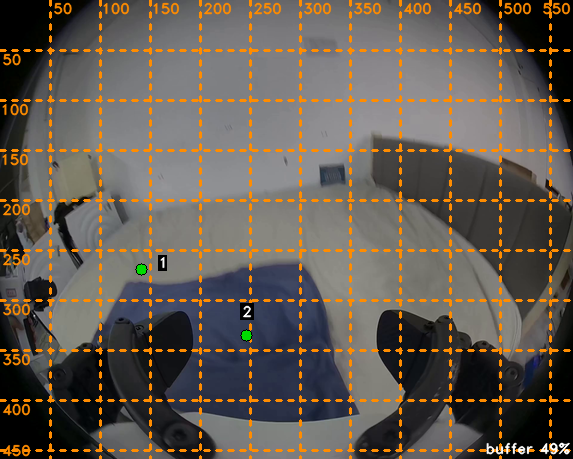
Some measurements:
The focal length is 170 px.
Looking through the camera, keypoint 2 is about 29.9 cm away.
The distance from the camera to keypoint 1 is 48.2 cm.
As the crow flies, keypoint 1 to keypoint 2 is 50.8 cm.
